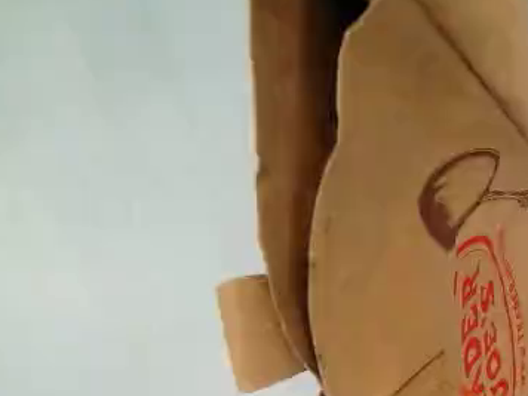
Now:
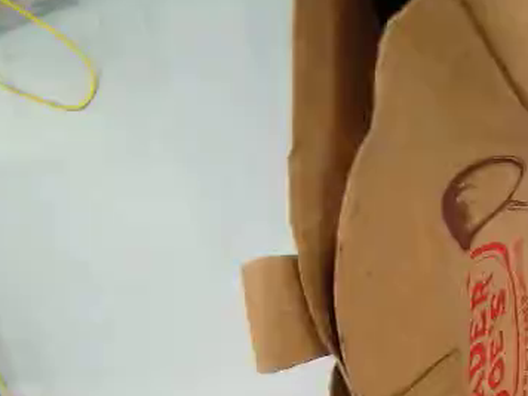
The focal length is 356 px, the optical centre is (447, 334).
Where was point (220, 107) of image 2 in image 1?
[79, 154]
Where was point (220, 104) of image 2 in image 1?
[78, 151]
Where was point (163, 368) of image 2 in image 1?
out of view
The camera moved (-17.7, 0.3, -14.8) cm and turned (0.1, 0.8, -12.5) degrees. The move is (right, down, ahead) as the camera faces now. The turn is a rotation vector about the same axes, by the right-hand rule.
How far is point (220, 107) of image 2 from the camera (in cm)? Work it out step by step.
Match in image 1: (79, 154)
Lens distortion: too large to triangulate
Depth ≈ 102.3 cm
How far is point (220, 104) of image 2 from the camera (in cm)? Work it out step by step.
Match in image 1: (78, 151)
Lens distortion: too large to triangulate
Depth ≈ 102.1 cm
